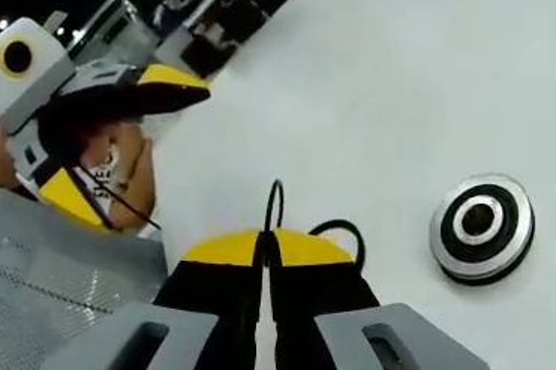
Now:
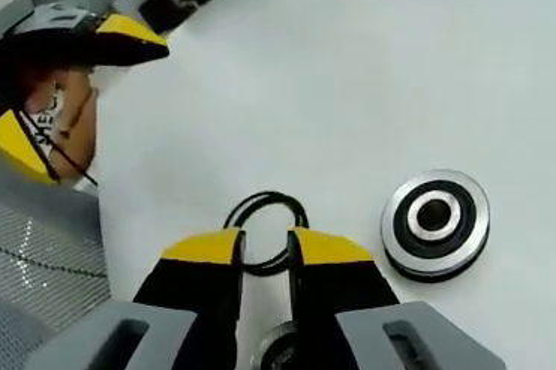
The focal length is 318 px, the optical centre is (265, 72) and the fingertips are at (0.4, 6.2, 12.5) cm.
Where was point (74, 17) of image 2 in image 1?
[115, 72]
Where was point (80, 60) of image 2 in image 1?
[128, 112]
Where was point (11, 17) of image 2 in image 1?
[54, 80]
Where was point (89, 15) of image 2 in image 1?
[129, 69]
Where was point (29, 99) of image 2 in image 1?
[83, 155]
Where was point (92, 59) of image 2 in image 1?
[139, 109]
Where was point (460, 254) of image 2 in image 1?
[505, 255]
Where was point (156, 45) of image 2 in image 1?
[196, 89]
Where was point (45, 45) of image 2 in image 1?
[92, 103]
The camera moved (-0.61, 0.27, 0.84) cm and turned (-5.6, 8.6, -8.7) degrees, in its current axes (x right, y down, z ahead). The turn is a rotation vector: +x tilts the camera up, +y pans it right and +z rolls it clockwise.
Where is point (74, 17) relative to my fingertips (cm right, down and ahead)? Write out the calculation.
Same point in image 1: (115, 72)
Lens distortion: too large to triangulate
Depth ≈ 18.3 cm
Right of the camera ≈ -12.8 cm
Down from the camera ≈ -3.7 cm
From the fingertips = (right, down, depth) − fingertips = (-12.8, -3.7, 18.3) − (0.4, 6.2, 12.5) = (-13.2, -9.9, 5.8) cm
If I closed now, would that point be between the fingertips? no
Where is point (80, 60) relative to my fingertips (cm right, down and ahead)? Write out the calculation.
Same point in image 1: (128, 112)
Lens distortion: too large to triangulate
Depth ≈ 17.7 cm
Right of the camera ≈ -11.8 cm
Down from the camera ≈ -0.8 cm
From the fingertips = (right, down, depth) − fingertips = (-11.8, -0.8, 17.7) − (0.4, 6.2, 12.5) = (-12.2, -7.0, 5.2) cm
If I closed now, would that point be between the fingertips? no
